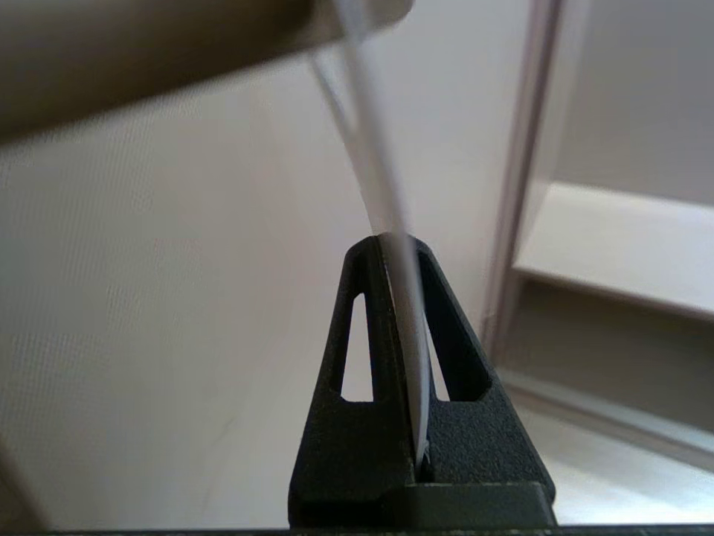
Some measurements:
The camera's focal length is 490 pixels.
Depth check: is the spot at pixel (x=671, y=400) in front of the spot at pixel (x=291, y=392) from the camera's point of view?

no

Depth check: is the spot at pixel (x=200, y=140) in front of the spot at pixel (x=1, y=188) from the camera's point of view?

no

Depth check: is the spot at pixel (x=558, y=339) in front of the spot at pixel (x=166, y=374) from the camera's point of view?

no

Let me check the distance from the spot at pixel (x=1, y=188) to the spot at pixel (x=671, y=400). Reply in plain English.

Taking depth into account, the spot at pixel (x=1, y=188) and the spot at pixel (x=671, y=400) are 128.6 cm apart.

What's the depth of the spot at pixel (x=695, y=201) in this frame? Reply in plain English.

The spot at pixel (x=695, y=201) lies at roughly 115.1 cm from the camera.

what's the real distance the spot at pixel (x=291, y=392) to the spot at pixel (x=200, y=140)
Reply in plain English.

The direct distance between the spot at pixel (x=291, y=392) and the spot at pixel (x=200, y=140) works out to 17.4 cm.

